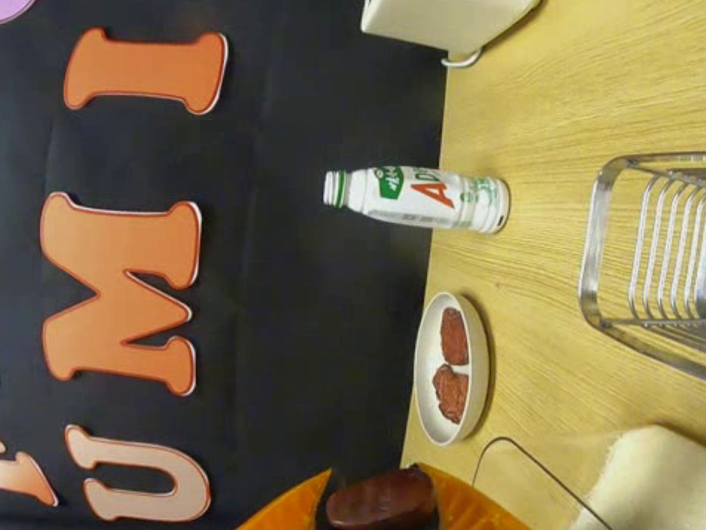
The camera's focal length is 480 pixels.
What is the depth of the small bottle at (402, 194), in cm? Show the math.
Real size ~ 19.6 cm
Edges: (325, 185), (508, 208)
Apparent size = sqrt((508 - 325)**2 + (208 - 185)**2) = 184 px
Distance from the camera = focal length * real size / apparent size = 480 * 19.6 / 184 = 51.1 cm
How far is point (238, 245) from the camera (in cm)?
80.5
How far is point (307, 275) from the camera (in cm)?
82.4
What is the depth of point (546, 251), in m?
0.443
